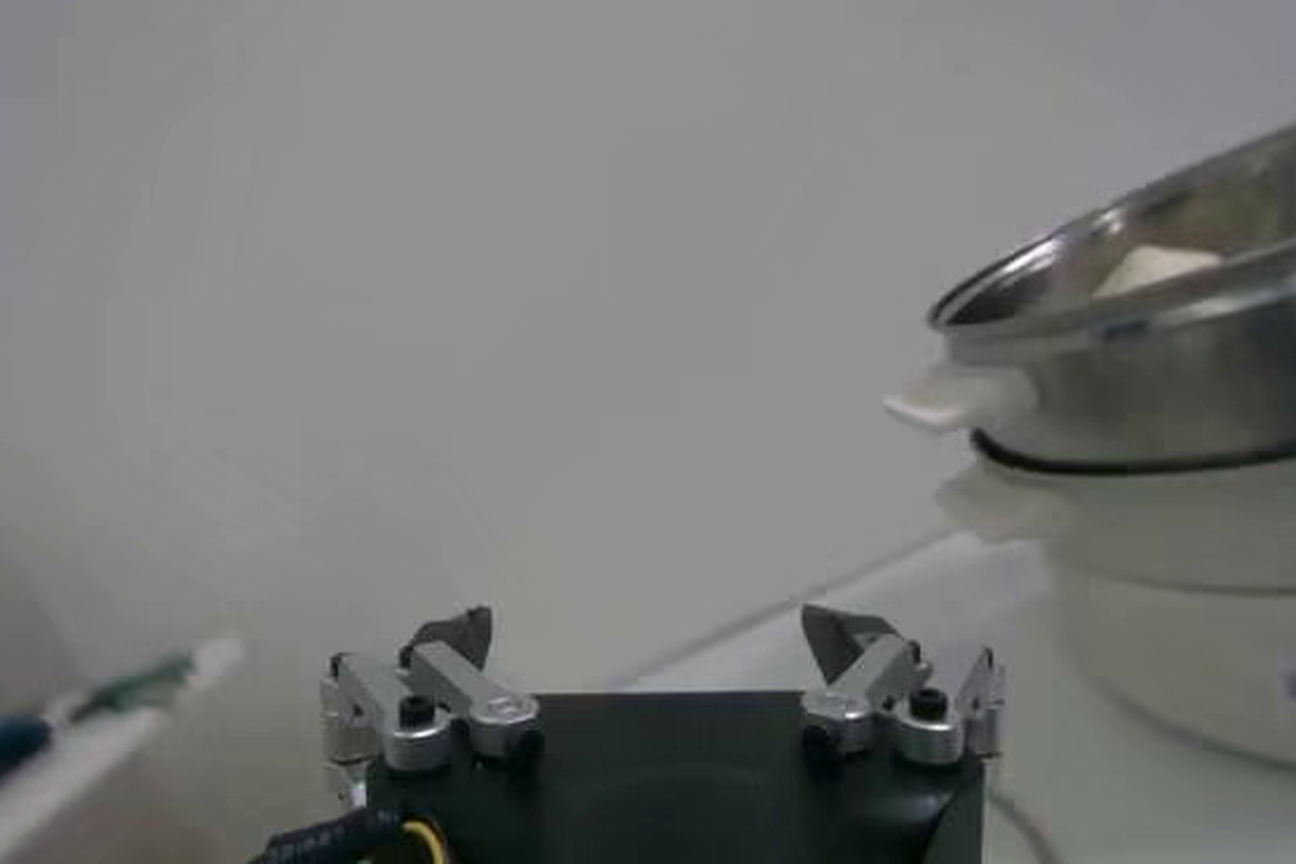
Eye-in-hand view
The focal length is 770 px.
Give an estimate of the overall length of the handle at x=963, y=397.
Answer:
6.6 cm
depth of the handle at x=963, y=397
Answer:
35.1 cm
